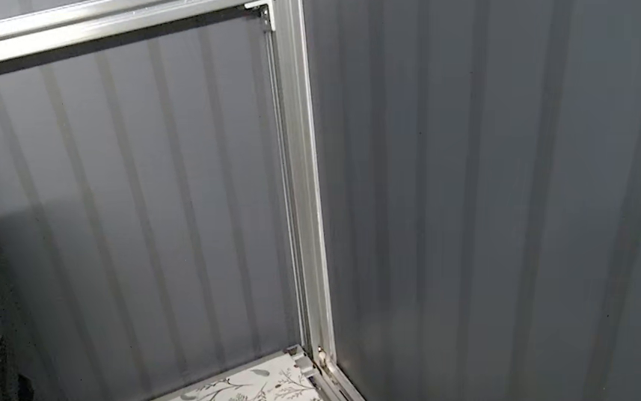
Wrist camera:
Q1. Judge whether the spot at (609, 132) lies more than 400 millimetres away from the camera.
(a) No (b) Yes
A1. (a) No

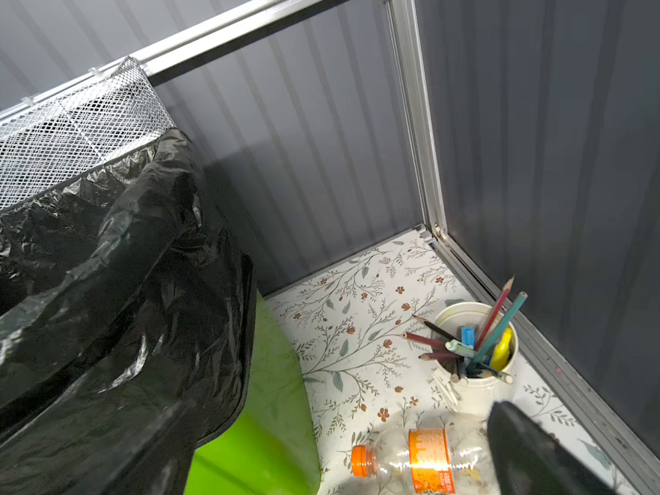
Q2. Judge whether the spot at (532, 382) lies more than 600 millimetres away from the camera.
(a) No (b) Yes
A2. (a) No

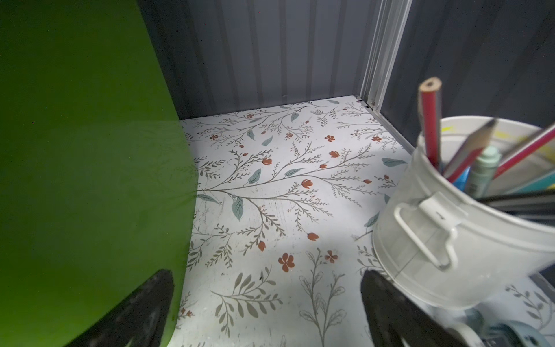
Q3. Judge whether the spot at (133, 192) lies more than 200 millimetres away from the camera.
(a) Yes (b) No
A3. (b) No

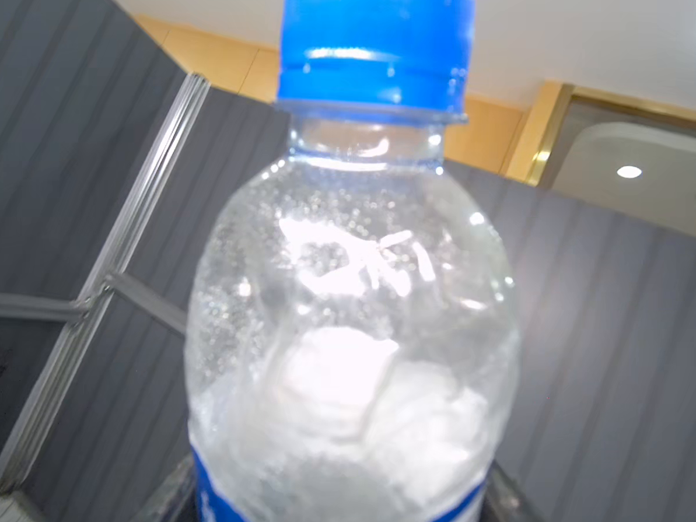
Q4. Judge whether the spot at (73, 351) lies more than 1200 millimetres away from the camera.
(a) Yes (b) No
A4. (b) No

